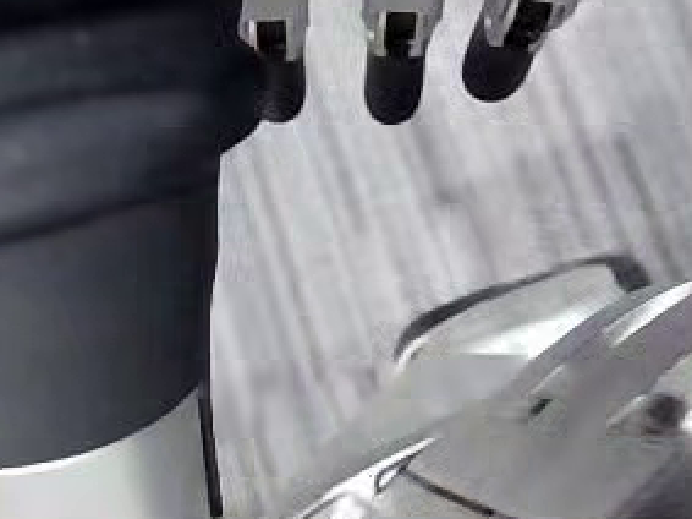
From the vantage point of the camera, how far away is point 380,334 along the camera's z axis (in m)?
0.593

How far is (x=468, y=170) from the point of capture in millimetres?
603

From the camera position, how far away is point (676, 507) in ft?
0.360

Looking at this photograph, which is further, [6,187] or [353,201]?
[353,201]

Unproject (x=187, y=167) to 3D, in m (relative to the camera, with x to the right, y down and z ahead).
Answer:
(-0.013, -0.008, 0.060)

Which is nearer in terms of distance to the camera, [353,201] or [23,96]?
[23,96]

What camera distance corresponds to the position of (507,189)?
1.956 feet

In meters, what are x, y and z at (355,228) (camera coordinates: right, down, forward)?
(0.007, -0.025, 0.610)

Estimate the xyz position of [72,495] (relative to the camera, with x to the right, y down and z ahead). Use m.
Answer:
(-0.024, 0.021, 0.063)

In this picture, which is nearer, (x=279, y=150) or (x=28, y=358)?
(x=28, y=358)

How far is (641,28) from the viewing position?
602mm

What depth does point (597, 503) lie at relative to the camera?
115 mm

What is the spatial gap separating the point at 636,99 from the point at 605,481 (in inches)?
20.92

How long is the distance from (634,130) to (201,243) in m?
0.580

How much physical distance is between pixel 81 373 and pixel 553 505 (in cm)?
8.6

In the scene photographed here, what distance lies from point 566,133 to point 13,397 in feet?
1.912

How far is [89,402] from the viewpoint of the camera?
0.061m

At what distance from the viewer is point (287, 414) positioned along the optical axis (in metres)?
0.593

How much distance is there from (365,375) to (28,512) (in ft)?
1.747

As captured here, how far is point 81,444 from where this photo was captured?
0.202 ft

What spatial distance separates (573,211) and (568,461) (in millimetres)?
485
